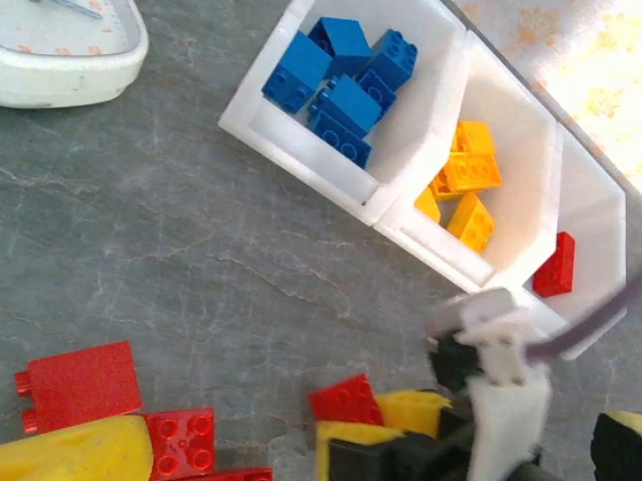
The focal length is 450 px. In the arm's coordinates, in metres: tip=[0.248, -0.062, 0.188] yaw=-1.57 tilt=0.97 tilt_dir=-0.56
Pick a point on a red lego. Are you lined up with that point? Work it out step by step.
Red lego: pixel (90, 383)
Spot straight below the gripper: (167, 428)
Error right in the picture: about -0.036 m
Error up in the picture: about 0.019 m
Picture right, in the arm's axes = (cos(yaw), sin(yaw)) = (cos(-1.57), sin(-1.57)) = (0.001, -1.000)
Picture up, in the arm's axes = (-sin(yaw), cos(yaw)) = (1.000, 0.001)
Move = error right * picture right + error up * picture up = -0.036 * (0.001, -1.000) + 0.019 * (1.000, 0.001) = (0.019, 0.036) m
New position = tip + move = (0.248, -0.062) + (0.019, 0.036) = (0.267, -0.026) m
Distance to move = sqrt(0.019^2 + 0.036^2) = 0.041 m
Lined up (within 0.02 m)? 0.041 >= 0.02, so no
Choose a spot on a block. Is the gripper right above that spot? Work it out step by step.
Block: pixel (300, 71)
Spot straight below the gripper: (167, 428)
Error right in the picture: about 0.054 m
Error up in the picture: about 0.229 m
Picture right, in the arm's axes = (cos(yaw), sin(yaw)) = (cos(-1.57), sin(-1.57)) = (0.001, -1.000)
Picture up, in the arm's axes = (-sin(yaw), cos(yaw)) = (1.000, 0.001)
Move = error right * picture right + error up * picture up = 0.054 * (0.001, -1.000) + 0.229 * (1.000, 0.001) = (0.229, -0.054) m
New position = tip + move = (0.248, -0.062) + (0.229, -0.054) = (0.477, -0.116) m
Distance to move = sqrt(0.229^2 + (-0.054)^2) = 0.235 m
Lined up (within 0.02 m)? 0.235 >= 0.02, so no
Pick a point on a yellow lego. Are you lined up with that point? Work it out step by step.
Yellow lego: pixel (472, 224)
Spot straight below the gripper: (167, 428)
Error right in the picture: about 0.214 m
Error up in the picture: about 0.156 m
Picture right, in the arm's axes = (cos(yaw), sin(yaw)) = (cos(-1.57), sin(-1.57)) = (0.001, -1.000)
Picture up, in the arm's axes = (-sin(yaw), cos(yaw)) = (1.000, 0.001)
Move = error right * picture right + error up * picture up = 0.214 * (0.001, -1.000) + 0.156 * (1.000, 0.001) = (0.156, -0.214) m
New position = tip + move = (0.248, -0.062) + (0.156, -0.214) = (0.404, -0.276) m
Distance to move = sqrt(0.156^2 + (-0.214)^2) = 0.265 m
Lined up (within 0.02 m)? 0.265 >= 0.02, so no
